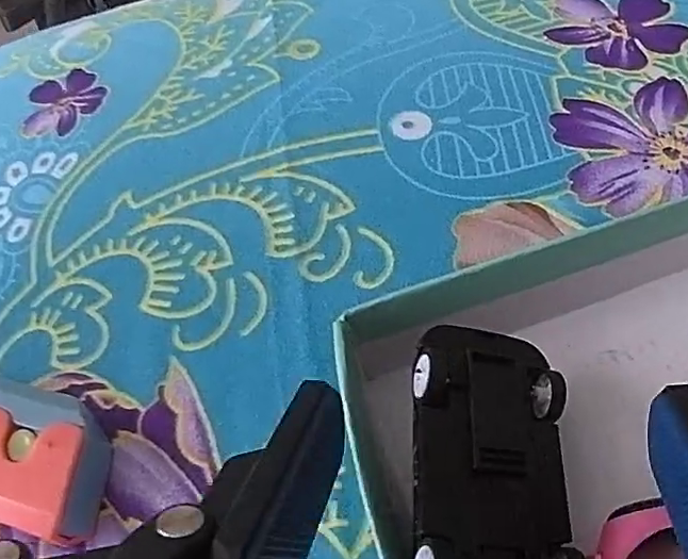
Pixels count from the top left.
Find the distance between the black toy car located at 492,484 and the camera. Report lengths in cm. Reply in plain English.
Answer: From the lens, the black toy car located at 492,484 is about 12.7 cm away.
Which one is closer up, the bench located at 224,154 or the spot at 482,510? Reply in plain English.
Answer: When the bench located at 224,154 and the spot at 482,510 are compared by distance to the camera, the closer is the spot at 482,510.
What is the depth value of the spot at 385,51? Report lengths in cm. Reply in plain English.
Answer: In this image, the depth of the spot at 385,51 is roughly 25.6 cm.
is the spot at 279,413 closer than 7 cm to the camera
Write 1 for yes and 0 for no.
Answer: 0
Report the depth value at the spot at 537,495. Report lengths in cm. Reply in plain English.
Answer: The spot at 537,495 is at a depth of 12.7 cm.
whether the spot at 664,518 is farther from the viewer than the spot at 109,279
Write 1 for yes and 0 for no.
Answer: 0
